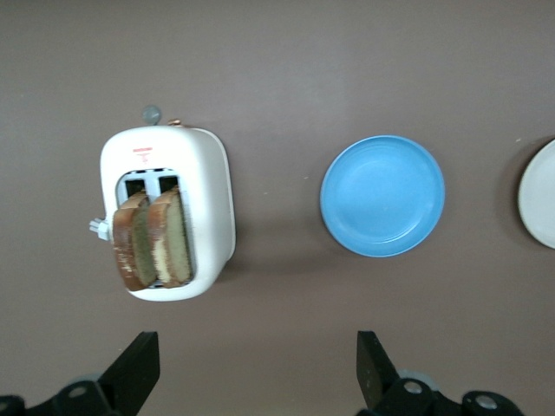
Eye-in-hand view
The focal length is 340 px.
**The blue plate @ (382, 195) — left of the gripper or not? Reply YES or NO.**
NO

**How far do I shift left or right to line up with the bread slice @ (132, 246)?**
left: 15 cm

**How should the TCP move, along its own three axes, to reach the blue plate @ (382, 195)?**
right: 18 cm, up: 5 cm, forward: 40 cm

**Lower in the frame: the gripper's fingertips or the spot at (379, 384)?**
the spot at (379, 384)

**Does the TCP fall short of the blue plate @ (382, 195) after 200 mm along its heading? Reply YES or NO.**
YES

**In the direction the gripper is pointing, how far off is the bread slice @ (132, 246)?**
20 cm

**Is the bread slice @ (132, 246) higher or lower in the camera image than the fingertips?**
higher

